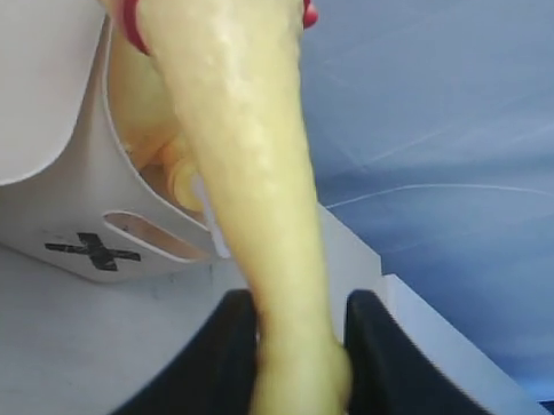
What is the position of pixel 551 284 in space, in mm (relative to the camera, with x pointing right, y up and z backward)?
(589, -164, -1210)

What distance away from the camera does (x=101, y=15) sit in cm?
28.6

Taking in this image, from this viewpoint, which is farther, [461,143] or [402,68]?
[461,143]

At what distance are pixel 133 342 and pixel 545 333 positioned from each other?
4.309ft

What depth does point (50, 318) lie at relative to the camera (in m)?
0.39

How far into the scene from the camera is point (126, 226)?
34.5 cm

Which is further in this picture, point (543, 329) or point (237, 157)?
point (543, 329)

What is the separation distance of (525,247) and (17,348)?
0.96m

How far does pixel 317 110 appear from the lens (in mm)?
780

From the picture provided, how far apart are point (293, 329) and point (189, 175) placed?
27.9cm

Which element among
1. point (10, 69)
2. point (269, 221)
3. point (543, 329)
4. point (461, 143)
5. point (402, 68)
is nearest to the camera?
point (269, 221)

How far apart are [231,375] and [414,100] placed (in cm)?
70.6

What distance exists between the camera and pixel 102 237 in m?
0.34

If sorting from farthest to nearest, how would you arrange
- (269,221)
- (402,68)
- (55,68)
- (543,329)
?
(543,329) > (402,68) > (55,68) > (269,221)

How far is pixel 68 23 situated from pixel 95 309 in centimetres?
21.3

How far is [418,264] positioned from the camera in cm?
118.0

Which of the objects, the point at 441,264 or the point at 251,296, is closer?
the point at 251,296

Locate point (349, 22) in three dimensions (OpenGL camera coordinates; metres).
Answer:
(0.085, 0.216, -0.645)

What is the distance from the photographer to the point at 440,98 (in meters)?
0.74

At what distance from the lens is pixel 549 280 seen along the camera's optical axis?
3.934 feet

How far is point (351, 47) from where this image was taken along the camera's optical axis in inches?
26.66

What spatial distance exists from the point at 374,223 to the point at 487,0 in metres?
0.51

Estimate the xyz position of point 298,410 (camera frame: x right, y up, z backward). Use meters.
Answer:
(0.004, -0.035, -0.099)
